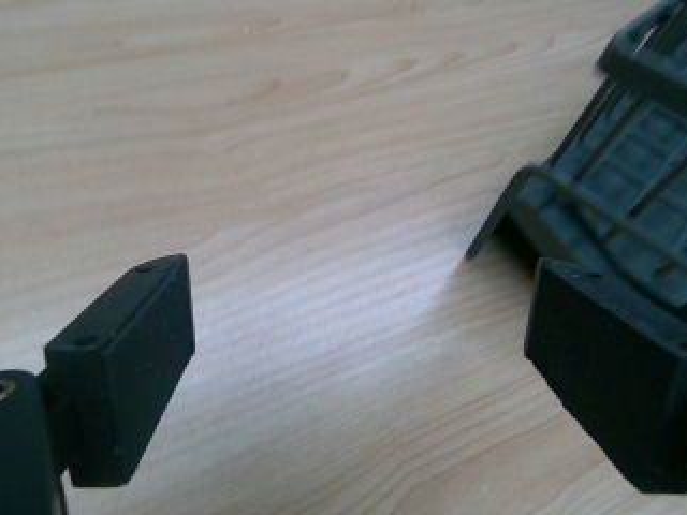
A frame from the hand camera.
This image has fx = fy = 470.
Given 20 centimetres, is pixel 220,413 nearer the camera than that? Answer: yes
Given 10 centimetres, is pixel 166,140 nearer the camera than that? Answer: no
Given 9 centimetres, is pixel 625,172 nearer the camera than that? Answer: no
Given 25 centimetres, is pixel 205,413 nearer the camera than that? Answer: yes
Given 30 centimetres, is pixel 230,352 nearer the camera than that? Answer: yes
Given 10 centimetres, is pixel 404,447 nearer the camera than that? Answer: no
